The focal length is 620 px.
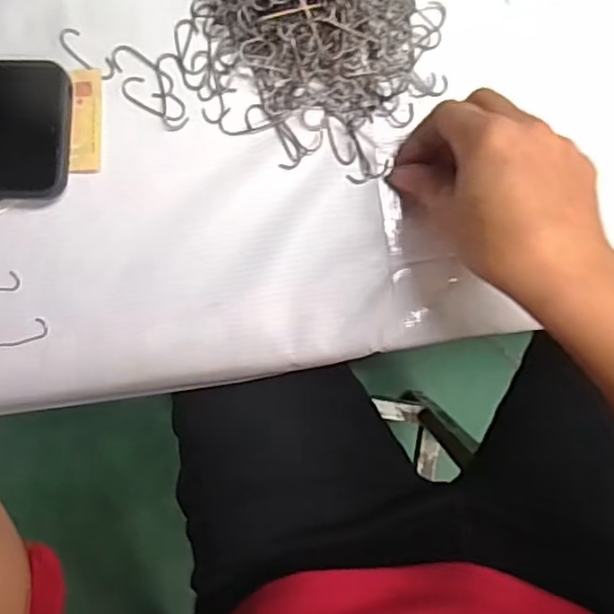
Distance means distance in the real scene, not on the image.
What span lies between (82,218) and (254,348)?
5.10 inches

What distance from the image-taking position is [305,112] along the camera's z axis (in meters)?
0.359

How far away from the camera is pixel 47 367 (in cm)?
35.1

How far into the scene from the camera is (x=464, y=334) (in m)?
0.374

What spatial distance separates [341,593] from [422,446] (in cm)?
71.3

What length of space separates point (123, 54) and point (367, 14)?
142mm

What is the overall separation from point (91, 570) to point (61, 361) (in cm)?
95.6

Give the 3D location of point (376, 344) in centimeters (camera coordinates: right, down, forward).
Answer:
(3.6, 2.1, 36.9)

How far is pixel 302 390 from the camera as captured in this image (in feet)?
1.433

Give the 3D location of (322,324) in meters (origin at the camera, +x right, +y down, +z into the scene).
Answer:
(0.005, 0.010, 0.367)

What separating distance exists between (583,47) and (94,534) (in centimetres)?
111.5

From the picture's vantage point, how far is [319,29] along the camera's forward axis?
1.136 feet

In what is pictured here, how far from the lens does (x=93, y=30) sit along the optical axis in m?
0.352

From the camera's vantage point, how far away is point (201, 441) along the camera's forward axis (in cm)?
44.2

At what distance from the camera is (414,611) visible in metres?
0.345

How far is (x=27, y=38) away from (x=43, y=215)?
0.356 ft

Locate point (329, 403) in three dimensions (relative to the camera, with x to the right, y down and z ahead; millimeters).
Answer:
(10, 67, 443)

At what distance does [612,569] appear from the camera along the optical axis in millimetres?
418
